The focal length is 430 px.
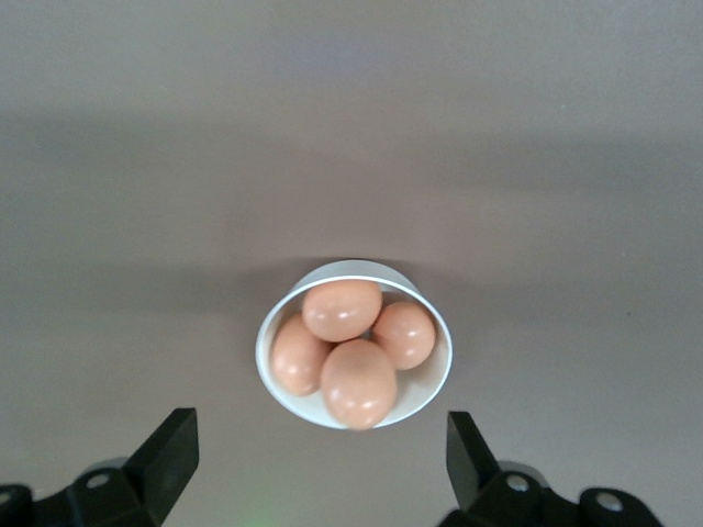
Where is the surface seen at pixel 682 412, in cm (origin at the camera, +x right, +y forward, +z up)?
(26.3, 33.7, -11.8)

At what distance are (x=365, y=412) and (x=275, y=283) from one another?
0.345 feet

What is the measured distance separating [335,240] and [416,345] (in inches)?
3.28

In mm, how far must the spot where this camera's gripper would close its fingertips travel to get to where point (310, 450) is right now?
223

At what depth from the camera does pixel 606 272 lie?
0.930 ft

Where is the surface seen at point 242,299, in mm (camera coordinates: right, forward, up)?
(-78, 296, -24)

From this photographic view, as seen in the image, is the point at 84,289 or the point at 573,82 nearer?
the point at 573,82

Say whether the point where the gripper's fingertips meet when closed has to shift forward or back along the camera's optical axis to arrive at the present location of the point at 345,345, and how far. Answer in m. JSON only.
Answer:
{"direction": "forward", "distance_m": 0.084}

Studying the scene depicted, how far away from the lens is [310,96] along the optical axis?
23.6 centimetres

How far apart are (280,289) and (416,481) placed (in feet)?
0.730

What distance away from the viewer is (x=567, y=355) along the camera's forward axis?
314mm

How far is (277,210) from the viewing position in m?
0.266

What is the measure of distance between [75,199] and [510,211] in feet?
0.894

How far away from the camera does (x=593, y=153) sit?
0.815 feet

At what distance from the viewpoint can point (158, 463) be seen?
0.119 metres

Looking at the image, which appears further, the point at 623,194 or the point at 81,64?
the point at 623,194

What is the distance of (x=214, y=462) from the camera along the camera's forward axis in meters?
0.370

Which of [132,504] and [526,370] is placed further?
[526,370]

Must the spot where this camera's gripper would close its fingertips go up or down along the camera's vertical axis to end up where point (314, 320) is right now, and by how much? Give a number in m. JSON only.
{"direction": "up", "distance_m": 0.028}

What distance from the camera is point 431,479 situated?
1.229 feet

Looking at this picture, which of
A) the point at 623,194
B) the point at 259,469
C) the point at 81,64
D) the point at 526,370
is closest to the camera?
the point at 81,64

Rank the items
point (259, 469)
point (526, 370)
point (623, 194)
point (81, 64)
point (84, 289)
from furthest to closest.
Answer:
point (259, 469) → point (526, 370) → point (84, 289) → point (623, 194) → point (81, 64)

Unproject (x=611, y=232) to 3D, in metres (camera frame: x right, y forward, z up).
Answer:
(0.165, 0.270, 0.021)

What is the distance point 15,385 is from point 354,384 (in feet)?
0.937

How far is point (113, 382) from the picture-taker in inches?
13.01

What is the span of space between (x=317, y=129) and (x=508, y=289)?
0.164 metres

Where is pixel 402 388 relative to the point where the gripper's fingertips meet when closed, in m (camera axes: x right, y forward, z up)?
(0.043, 0.120, -0.022)
